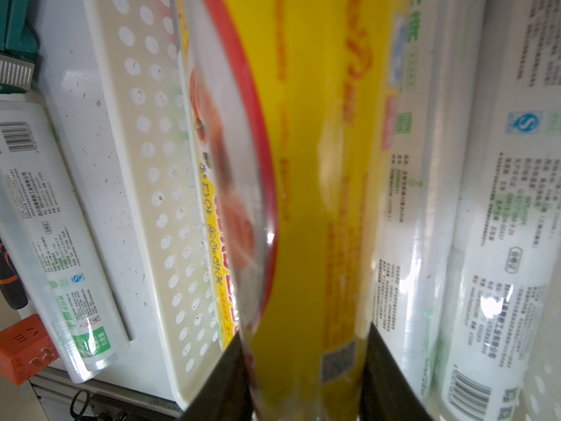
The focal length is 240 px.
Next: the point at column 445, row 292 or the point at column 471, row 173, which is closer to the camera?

the point at column 471, row 173

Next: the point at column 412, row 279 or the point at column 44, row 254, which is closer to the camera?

the point at column 412, row 279

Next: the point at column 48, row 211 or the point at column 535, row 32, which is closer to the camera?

the point at column 535, row 32

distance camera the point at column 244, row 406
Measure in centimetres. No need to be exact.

about 8 cm

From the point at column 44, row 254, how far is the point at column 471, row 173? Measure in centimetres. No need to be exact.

about 40 cm

